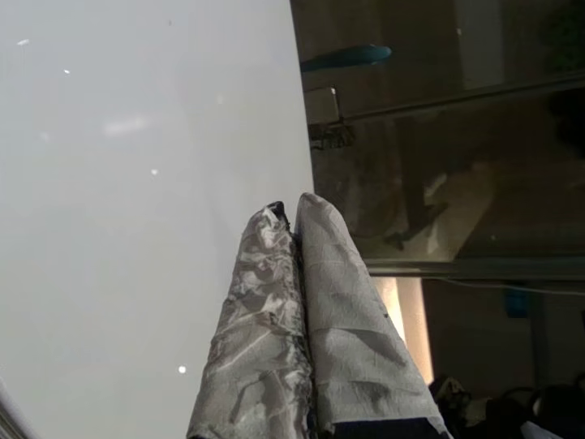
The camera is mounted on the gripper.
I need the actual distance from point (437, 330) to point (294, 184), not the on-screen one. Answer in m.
1.136 m
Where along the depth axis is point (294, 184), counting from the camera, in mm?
505 mm
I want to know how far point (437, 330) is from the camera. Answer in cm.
150.8 cm
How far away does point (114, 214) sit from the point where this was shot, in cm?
33.1 cm
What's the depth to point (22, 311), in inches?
10.8 in
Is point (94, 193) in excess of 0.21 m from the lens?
yes
